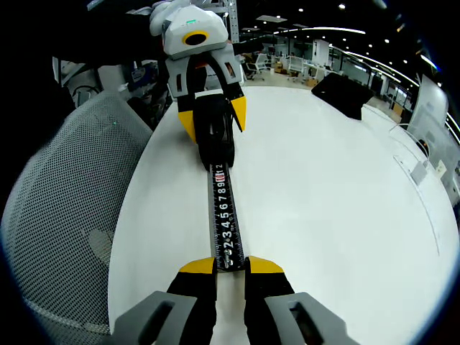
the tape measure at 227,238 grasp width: 23mm
